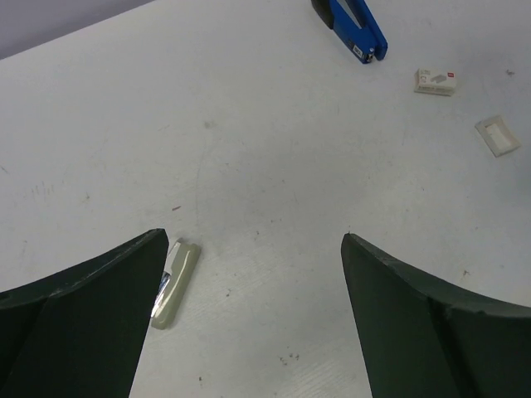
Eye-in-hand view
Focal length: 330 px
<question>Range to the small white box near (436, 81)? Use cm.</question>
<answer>45.7 cm</answer>
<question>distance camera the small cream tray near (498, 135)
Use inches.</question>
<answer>17.6 in</answer>
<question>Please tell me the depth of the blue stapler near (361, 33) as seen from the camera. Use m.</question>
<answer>0.473 m</answer>
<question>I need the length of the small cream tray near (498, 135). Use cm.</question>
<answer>5.3 cm</answer>
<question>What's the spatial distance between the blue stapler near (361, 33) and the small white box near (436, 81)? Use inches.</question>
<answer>5.0 in</answer>
